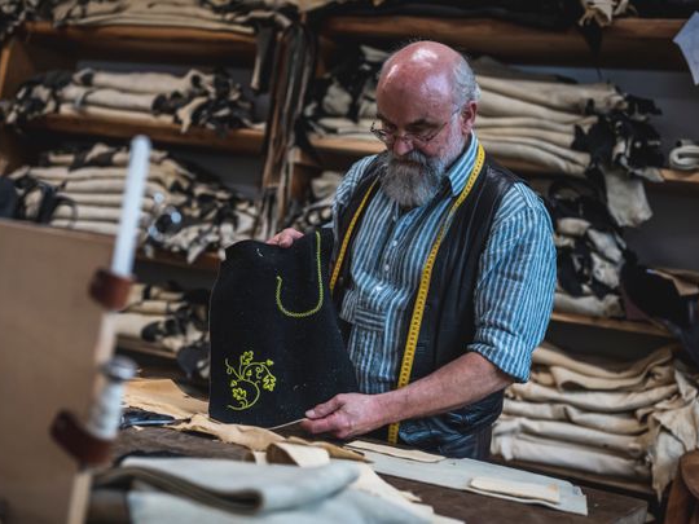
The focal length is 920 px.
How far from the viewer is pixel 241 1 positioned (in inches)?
148

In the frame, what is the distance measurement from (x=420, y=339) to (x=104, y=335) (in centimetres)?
134

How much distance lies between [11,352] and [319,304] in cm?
113

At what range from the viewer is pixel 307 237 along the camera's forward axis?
230 cm

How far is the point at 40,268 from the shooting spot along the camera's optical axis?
3.59ft

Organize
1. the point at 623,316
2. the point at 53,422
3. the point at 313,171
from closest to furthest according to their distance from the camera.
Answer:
the point at 53,422 → the point at 623,316 → the point at 313,171

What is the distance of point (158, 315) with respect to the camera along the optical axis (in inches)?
153

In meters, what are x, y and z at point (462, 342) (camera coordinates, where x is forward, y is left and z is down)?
(2.28, -0.28, 0.20)

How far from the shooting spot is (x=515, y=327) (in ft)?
7.10

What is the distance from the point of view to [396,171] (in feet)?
7.87

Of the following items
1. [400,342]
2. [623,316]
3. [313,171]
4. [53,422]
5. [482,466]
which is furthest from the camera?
[313,171]

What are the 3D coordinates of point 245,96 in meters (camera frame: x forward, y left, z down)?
(3.83, 0.43, -0.69)

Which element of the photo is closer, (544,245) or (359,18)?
(544,245)

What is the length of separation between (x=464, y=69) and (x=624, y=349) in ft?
4.89

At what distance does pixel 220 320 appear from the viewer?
2127 millimetres

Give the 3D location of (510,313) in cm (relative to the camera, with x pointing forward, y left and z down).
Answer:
(217, -38, 12)

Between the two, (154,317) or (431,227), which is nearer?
(431,227)

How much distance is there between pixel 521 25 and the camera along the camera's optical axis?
3.25 metres

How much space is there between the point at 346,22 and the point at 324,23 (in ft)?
0.32

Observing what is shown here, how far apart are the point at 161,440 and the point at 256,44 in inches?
92.0

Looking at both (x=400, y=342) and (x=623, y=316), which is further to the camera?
(x=623, y=316)

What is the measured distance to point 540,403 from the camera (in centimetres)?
328

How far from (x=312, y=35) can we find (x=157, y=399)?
196 centimetres
